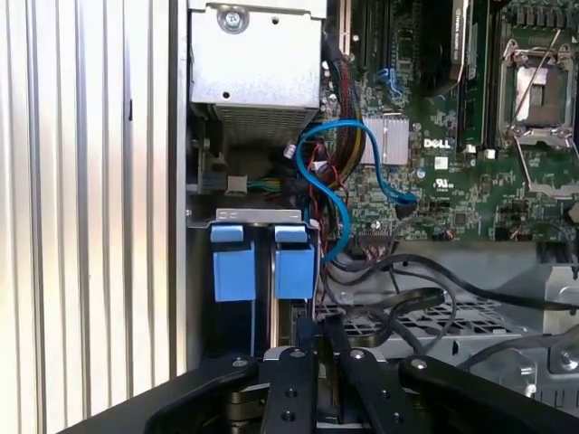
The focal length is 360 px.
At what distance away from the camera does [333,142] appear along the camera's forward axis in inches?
11.53

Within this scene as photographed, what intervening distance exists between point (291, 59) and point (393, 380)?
0.479 feet

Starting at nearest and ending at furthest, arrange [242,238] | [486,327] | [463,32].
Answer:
[242,238]
[463,32]
[486,327]

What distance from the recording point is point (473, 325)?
286 mm

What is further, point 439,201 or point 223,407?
point 439,201

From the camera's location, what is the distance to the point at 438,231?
0.34 m

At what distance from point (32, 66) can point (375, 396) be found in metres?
0.37

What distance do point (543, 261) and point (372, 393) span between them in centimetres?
37.3

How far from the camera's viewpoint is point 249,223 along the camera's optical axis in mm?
187

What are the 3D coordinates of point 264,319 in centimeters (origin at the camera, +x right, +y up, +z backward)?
(-1.4, -5.7, -20.8)

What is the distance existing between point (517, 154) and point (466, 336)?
193 mm

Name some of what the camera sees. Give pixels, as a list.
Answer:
- blue wire (340, 206)

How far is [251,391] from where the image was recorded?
0.10 metres

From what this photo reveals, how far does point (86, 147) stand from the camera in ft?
1.03

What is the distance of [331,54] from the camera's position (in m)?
0.25

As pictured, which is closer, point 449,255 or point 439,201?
point 439,201

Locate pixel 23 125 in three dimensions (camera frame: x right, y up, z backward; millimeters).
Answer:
(-229, 83, -305)

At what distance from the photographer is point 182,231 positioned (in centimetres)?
17.0
